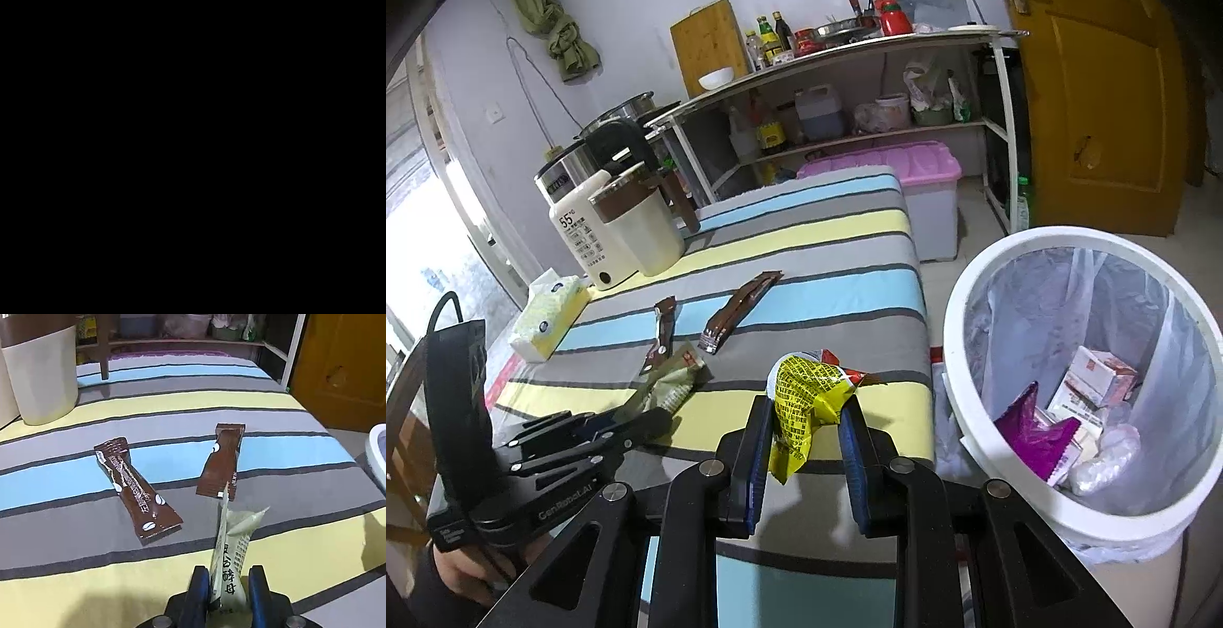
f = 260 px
Question: I need to know if the bin located at (x=383, y=461) is closer than 10 cm to the camera. Return a boolean.
Answer: False

Question: Depth reading at the striped table located at (x=26, y=590)? Measure in cm.
Answer: 11 cm

Question: The point at (x=341, y=489) closer than 9 cm to the lens? Return a boolean.
Answer: False

Question: Give me the range from the camera to the pale green wrapper located at (x=231, y=544). Measure in cm.
Answer: 13 cm

Question: Looking at this photo, would you say the cream-and-brown jug located at (x=40, y=362) is nearer to the camera than the point at (x=56, y=569)? Return a boolean.
Answer: False

